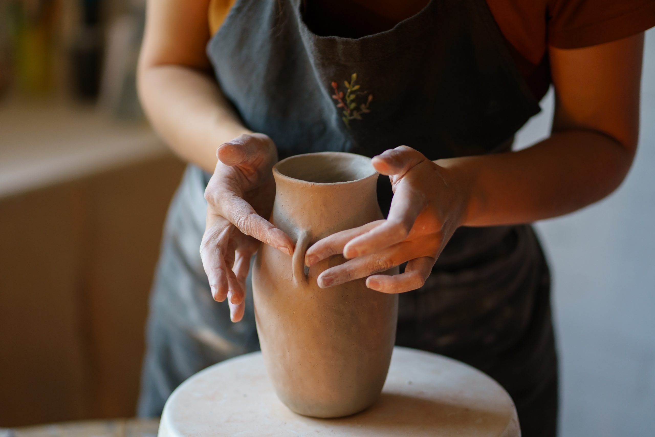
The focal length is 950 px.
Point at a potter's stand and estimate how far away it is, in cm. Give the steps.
Location: (394, 413)
Opposite edges: (166, 405), (512, 402)
Apparent size = sqrt((512 - 166)**2 + (405 - 402)**2) = 346 px
Physical size ~ 32.0 cm
Distance from the camera = focal length * physical size / apparent size = 950 * 32.0 / 346 = 87.9 cm
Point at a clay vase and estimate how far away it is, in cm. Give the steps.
Location: (309, 315)
Opposite edges: (317, 154), (327, 416)
Apparent size = sqrt((327 - 317)**2 + (416 - 154)**2) = 262 px
Physical size ~ 23.2 cm
Distance from the camera = focal length * physical size / apparent size = 950 * 23.2 / 262 = 84.1 cm
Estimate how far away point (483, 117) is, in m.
0.954
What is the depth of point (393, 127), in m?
0.937
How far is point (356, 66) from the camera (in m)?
0.882
